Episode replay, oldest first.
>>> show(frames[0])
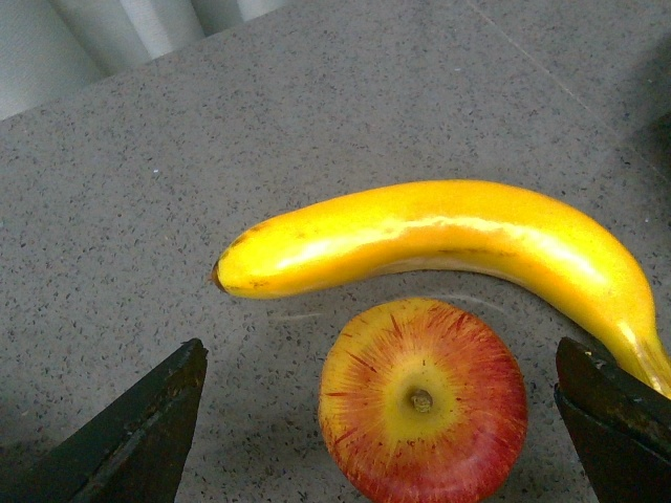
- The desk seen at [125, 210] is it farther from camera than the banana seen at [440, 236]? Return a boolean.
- true
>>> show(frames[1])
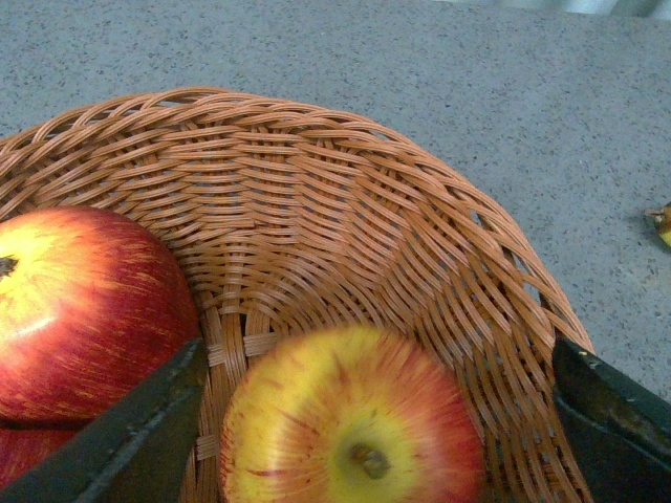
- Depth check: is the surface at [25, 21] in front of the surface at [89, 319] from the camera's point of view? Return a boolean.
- false
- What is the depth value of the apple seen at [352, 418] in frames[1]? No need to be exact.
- 10 cm
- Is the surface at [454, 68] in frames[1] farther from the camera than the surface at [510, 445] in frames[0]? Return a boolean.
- true
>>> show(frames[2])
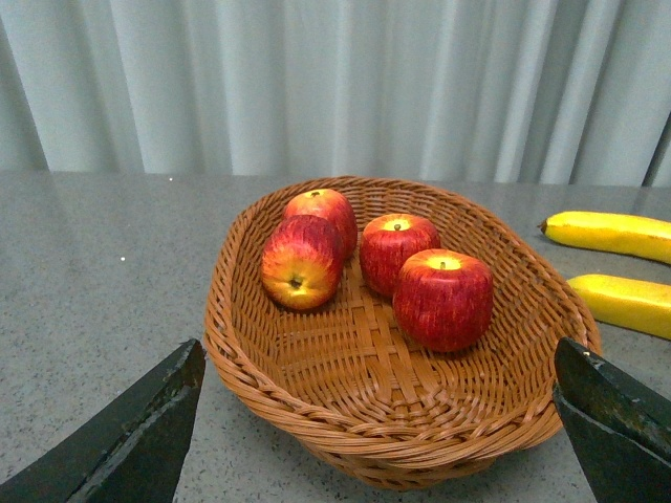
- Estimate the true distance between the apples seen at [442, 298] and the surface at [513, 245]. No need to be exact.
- 11 cm
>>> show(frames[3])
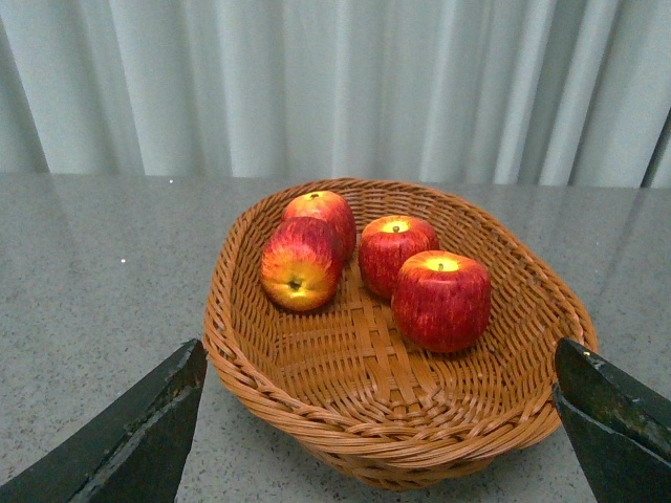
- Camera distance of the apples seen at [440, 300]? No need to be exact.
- 27 cm
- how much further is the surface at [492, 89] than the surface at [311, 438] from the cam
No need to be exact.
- 45 cm
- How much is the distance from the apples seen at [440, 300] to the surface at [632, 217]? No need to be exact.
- 45 cm
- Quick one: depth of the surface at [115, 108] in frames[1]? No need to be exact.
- 16 cm
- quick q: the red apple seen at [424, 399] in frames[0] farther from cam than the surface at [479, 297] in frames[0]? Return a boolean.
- false
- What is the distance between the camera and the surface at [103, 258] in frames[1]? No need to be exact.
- 12 cm
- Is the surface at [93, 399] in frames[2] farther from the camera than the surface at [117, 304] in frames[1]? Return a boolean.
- true
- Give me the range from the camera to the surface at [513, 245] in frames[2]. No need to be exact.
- 34 cm
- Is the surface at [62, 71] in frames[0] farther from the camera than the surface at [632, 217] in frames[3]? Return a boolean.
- false
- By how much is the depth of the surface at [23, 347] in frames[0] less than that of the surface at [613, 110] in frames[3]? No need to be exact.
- 43 cm
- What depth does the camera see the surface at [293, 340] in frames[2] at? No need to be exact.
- 31 cm
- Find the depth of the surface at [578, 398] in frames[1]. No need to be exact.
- 9 cm
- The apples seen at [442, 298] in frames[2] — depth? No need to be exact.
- 27 cm
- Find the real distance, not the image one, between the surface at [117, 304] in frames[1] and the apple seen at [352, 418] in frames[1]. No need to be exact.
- 7 cm
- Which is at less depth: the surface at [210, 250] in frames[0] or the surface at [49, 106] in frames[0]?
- the surface at [210, 250] in frames[0]
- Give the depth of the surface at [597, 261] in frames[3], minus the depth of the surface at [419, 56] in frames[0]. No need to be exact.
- 18 cm
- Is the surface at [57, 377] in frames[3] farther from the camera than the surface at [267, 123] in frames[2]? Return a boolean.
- false
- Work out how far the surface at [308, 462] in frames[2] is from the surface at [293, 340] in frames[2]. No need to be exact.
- 9 cm
